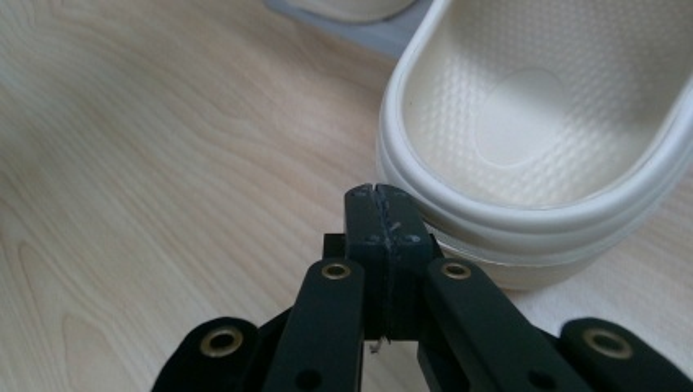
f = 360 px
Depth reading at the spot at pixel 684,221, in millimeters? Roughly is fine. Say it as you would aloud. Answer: one hundred twenty-nine millimetres
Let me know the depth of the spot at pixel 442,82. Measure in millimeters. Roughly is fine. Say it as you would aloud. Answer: one hundred twenty millimetres
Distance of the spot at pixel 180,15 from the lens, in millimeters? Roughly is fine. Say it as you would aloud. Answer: two hundred forty-six millimetres
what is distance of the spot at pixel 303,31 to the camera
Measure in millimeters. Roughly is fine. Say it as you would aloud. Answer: two hundred twelve millimetres
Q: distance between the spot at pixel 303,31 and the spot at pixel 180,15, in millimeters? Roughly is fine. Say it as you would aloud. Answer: one hundred millimetres
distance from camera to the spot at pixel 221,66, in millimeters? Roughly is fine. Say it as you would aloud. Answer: two hundred sixteen millimetres
